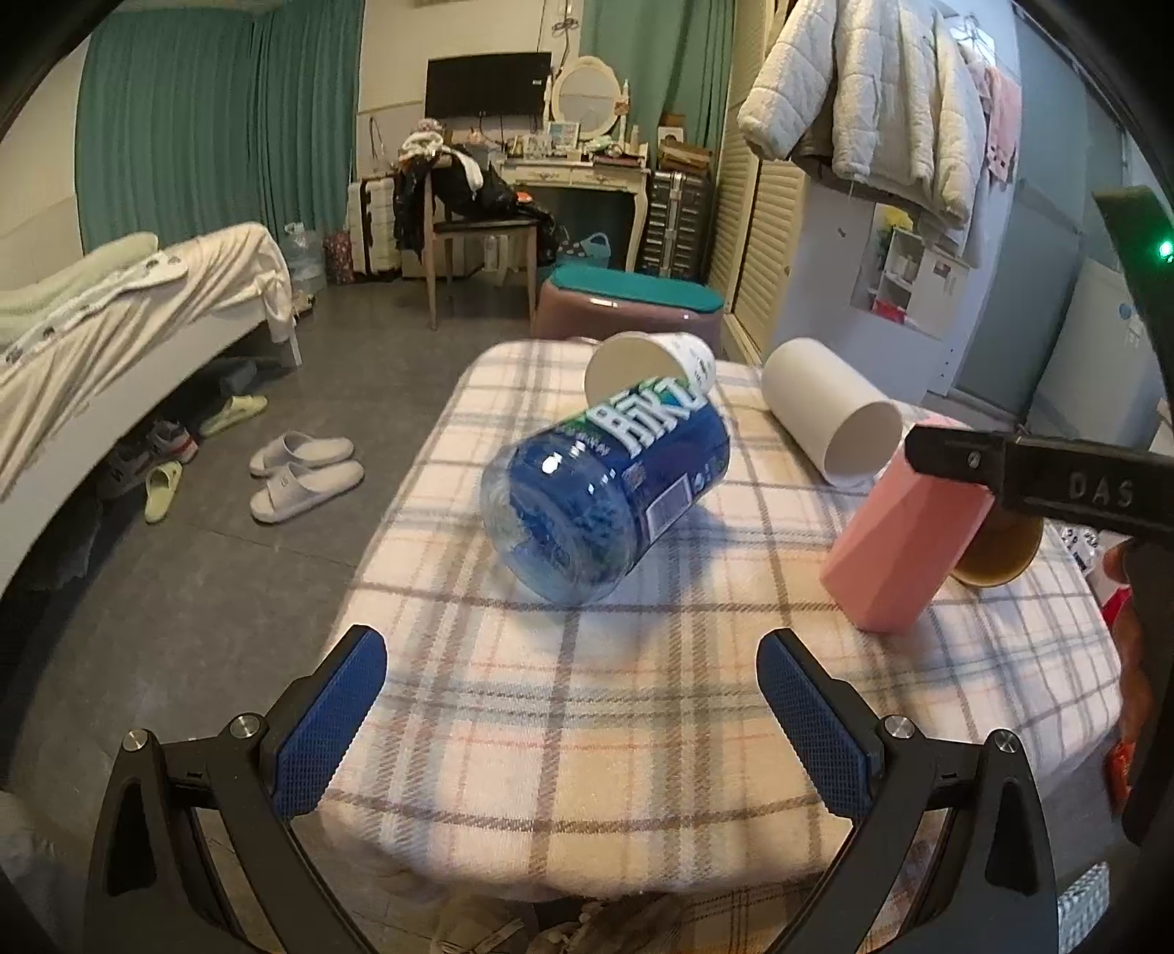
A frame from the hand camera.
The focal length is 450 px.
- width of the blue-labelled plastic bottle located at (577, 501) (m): 0.059
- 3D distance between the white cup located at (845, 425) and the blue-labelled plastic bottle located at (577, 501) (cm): 19.0
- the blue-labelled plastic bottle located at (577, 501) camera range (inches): 6.2
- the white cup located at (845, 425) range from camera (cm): 23.6
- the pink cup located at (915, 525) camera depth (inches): 6.0
